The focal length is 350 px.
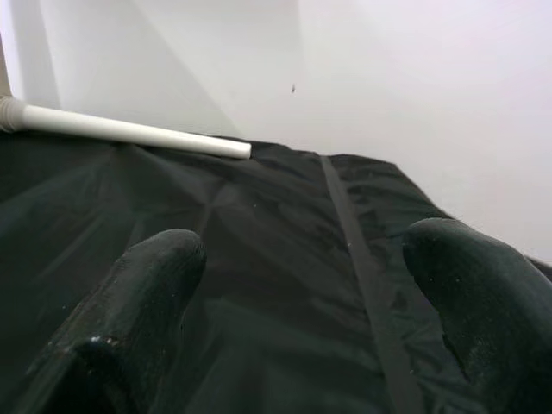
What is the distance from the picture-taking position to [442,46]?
0.53 meters

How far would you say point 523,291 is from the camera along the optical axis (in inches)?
2.48

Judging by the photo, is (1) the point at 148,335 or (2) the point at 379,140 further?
(2) the point at 379,140

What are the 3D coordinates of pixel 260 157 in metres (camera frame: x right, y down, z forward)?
(-0.027, -0.066, 0.526)

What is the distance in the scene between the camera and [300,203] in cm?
37.7

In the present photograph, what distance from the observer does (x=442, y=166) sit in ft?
1.95

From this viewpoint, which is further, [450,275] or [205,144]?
[205,144]

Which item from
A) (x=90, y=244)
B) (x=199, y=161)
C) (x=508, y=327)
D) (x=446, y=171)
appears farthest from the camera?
(x=446, y=171)

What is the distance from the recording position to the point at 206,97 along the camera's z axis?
0.57 metres

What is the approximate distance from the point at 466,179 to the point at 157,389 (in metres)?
0.64

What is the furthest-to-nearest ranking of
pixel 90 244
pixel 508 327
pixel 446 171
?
pixel 446 171 > pixel 90 244 > pixel 508 327

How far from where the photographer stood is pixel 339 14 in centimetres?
52.2

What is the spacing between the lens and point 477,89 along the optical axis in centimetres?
55.1

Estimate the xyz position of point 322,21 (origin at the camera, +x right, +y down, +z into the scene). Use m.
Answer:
(0.066, -0.270, 0.526)

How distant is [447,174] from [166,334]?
615 mm

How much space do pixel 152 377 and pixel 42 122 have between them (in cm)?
58.3

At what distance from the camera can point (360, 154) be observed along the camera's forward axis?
23.36 inches

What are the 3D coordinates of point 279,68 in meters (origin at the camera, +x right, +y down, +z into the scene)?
(0.003, -0.210, 0.553)

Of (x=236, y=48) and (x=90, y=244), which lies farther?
(x=236, y=48)

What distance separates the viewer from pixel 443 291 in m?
0.08

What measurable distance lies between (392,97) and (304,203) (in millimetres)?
291

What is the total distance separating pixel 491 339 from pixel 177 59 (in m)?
0.58
